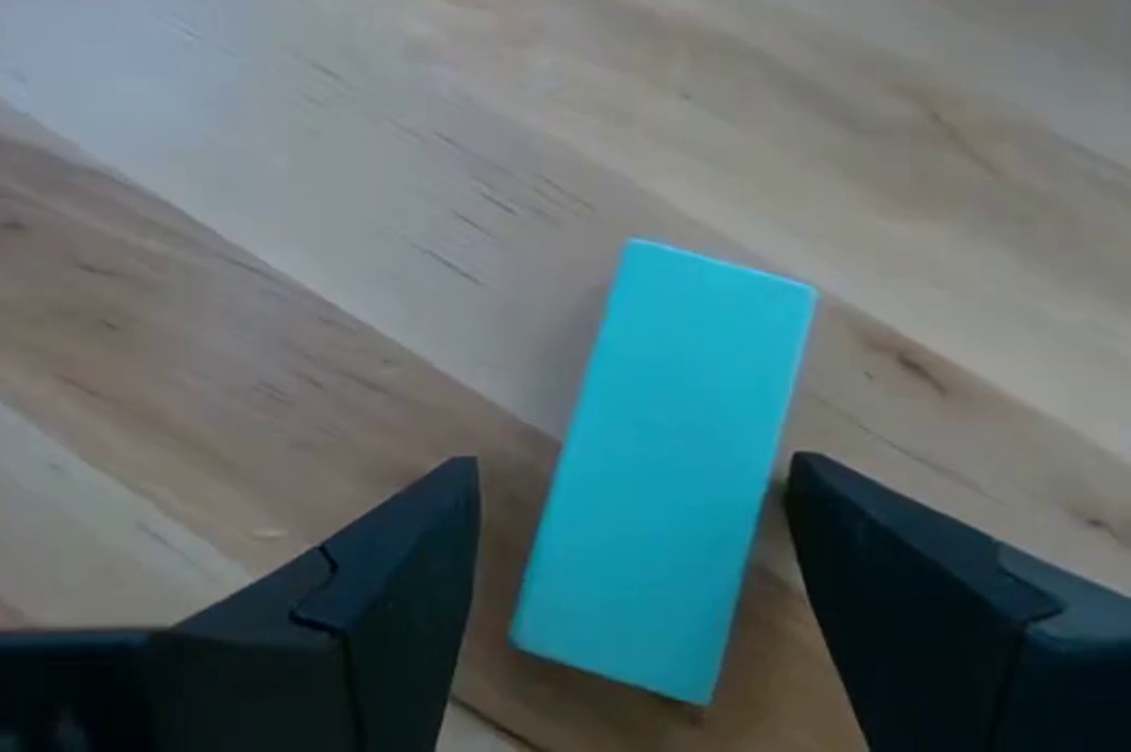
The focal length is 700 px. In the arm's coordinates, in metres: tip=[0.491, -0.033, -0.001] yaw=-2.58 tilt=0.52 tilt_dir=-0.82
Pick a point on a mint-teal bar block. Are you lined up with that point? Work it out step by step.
Mint-teal bar block: at (671, 476)
Where the gripper would land: (645, 483)
Offset right in the image ~ 0.004 m
Offset up in the image ~ 0.001 m
Image right, in the arm's axes = (cos(yaw), sin(yaw)) = (cos(-2.58), sin(-2.58)) = (-0.846, -0.533)
Image up, in the arm's axes = (-sin(yaw), cos(yaw)) = (0.533, -0.846)
Move = offset right * image right + offset up * image up = 0.004 * (-0.846, -0.533) + 0.001 * (0.533, -0.846) = (-0.003, -0.003) m
Target = tip + move = (0.491, -0.033) + (-0.003, -0.003) = (0.488, -0.036) m
Distance to move = sqrt((-0.003)**2 + (-0.003)**2) = 0.004 m
Lined up (within 0.02 m)? 0.004 < 0.02, so yes
